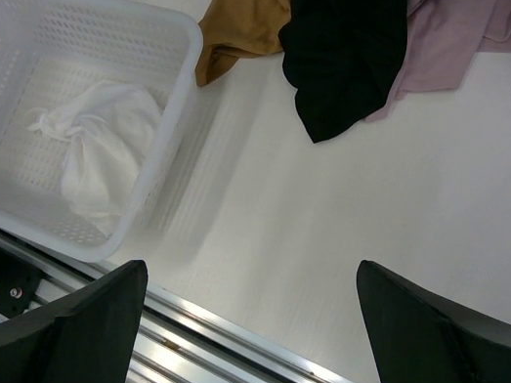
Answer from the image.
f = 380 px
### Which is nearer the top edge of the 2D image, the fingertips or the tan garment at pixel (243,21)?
the tan garment at pixel (243,21)

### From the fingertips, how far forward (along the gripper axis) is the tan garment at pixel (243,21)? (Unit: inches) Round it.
approx. 15 in

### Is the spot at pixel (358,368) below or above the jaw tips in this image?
below

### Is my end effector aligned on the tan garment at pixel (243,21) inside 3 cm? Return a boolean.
false

